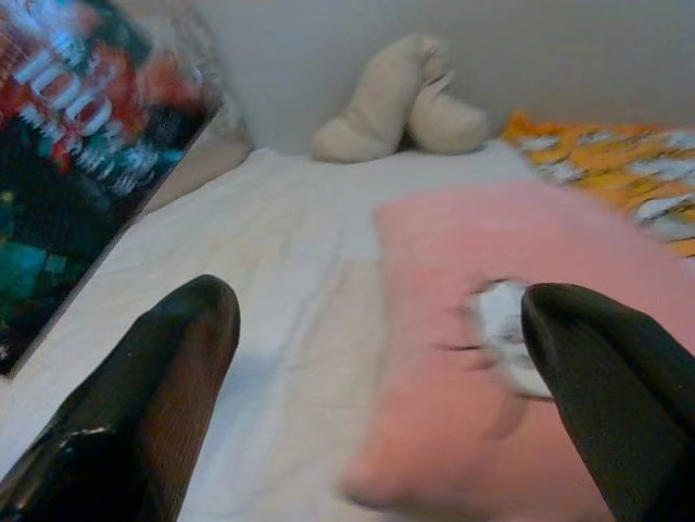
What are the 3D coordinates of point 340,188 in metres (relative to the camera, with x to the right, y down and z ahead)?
(-0.010, -0.150, 0.936)

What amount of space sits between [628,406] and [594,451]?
0.052 ft

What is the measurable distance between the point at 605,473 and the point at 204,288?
0.271ft

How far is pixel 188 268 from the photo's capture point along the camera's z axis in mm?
649

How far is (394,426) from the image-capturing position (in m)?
0.225

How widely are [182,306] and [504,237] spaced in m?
0.289

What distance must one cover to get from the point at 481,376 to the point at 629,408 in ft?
0.552

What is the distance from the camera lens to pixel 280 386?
1.304 ft

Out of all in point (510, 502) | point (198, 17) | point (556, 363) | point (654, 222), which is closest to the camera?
point (556, 363)

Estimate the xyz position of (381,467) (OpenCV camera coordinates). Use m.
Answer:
(0.018, 0.102, 0.216)

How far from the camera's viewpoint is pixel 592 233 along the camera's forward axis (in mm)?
337

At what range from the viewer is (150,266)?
66.4 cm

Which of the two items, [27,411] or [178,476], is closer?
[178,476]

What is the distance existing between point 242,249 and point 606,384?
654 mm

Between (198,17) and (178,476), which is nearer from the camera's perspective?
(178,476)

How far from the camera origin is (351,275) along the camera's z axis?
584 millimetres

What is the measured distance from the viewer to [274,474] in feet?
1.043

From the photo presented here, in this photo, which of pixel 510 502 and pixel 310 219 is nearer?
pixel 510 502

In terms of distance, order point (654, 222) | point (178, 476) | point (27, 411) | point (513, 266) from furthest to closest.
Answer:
point (654, 222), point (27, 411), point (513, 266), point (178, 476)

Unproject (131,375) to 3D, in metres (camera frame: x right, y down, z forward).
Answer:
(-0.030, 0.017, 0.063)

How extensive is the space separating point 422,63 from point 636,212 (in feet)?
2.250

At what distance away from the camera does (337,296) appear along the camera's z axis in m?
0.535

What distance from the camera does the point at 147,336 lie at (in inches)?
2.80
